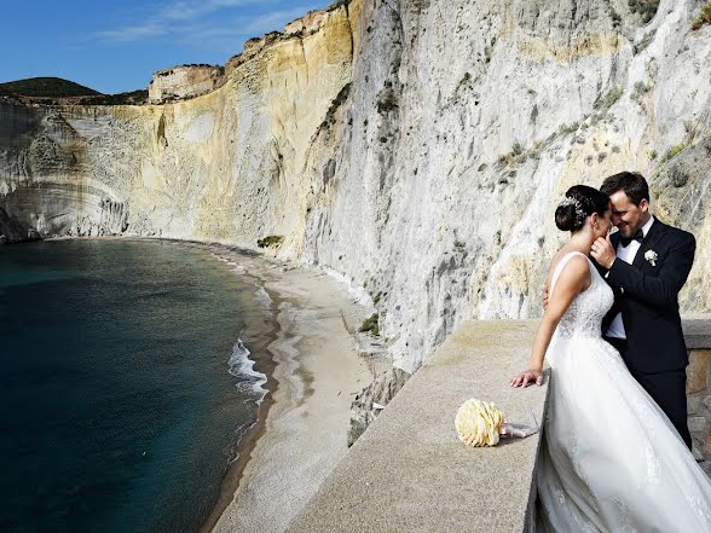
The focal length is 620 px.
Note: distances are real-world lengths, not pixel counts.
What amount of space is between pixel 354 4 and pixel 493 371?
48.6 meters

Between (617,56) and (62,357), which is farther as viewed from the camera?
(62,357)

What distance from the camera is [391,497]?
7.84 feet

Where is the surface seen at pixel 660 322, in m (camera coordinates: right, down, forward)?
(1.72, 0.31, 3.48)

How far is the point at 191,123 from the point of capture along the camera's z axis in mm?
70821

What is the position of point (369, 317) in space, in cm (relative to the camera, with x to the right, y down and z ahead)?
(63, 225, 2774)

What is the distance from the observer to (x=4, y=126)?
73.8m

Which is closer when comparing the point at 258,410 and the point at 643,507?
the point at 643,507

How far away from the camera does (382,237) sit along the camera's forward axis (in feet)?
103

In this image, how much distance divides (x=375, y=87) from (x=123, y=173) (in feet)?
169

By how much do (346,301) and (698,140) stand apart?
80.1 feet

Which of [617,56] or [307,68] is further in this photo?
[307,68]

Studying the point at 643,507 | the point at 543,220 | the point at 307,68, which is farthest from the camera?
the point at 307,68

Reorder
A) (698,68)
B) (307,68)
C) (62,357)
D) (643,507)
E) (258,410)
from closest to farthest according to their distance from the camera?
(643,507), (698,68), (258,410), (62,357), (307,68)

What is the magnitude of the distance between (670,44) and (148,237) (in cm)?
7077

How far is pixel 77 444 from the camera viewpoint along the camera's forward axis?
1786cm

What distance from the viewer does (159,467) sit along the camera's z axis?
16.0 metres

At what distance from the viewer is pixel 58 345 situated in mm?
29246

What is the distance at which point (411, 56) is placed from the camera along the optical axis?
30.7 meters

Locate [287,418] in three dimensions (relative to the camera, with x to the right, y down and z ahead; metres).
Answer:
(-1.94, 4.34, 17.90)

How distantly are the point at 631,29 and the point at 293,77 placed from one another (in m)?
42.4

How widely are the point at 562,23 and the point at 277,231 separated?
140ft

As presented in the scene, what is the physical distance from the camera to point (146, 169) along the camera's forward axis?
7614 cm
